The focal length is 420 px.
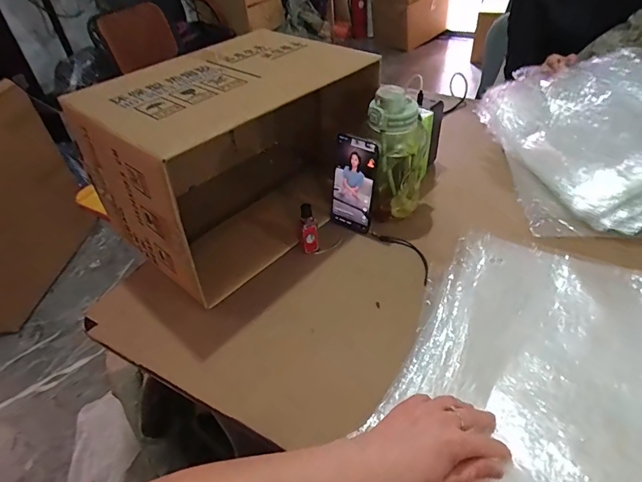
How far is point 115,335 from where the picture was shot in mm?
589

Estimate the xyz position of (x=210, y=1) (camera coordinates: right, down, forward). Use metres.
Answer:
(-0.564, -1.223, 2.132)

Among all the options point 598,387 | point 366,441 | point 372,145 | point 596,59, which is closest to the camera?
point 366,441

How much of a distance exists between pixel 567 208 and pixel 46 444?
1478 mm

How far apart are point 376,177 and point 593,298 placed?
339 millimetres

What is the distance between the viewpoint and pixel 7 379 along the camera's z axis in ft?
4.611

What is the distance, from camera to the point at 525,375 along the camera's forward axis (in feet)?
1.556

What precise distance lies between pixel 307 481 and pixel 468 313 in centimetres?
28.5

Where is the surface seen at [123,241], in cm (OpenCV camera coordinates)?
(-85.2, 0.4, 180.4)

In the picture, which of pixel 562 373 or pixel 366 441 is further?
pixel 562 373

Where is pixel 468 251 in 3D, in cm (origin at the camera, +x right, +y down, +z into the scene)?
(20.2, 1.4, 57.1)

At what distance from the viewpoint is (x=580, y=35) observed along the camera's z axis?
1069 mm

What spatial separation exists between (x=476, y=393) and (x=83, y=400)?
1.295m

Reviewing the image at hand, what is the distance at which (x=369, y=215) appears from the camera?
2.239 ft

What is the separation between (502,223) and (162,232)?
537 mm

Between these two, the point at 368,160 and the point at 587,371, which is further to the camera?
the point at 368,160

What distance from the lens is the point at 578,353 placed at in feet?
1.597

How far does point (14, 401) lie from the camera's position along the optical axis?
1332 millimetres

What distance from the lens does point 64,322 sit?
1.564m

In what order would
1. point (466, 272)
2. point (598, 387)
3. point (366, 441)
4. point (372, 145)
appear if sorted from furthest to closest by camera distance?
point (372, 145), point (466, 272), point (598, 387), point (366, 441)

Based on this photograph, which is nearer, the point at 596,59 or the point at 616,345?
the point at 616,345

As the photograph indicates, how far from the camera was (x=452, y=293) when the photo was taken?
0.539 metres

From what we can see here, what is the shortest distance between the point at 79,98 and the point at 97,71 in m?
1.169
